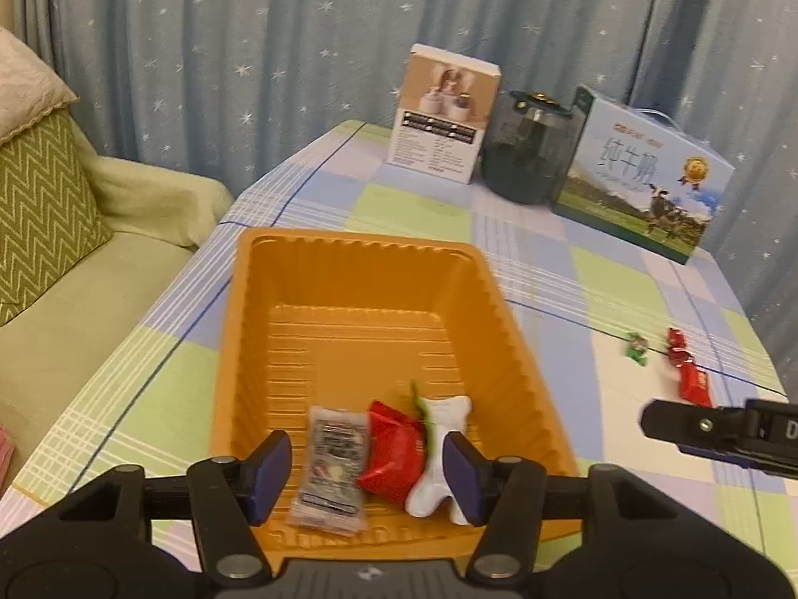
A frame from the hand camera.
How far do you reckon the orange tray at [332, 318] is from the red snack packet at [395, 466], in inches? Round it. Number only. 7
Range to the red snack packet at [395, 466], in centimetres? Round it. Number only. 26
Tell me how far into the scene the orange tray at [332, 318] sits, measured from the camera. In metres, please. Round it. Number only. 0.39
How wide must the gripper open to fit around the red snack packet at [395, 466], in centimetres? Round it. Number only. 3
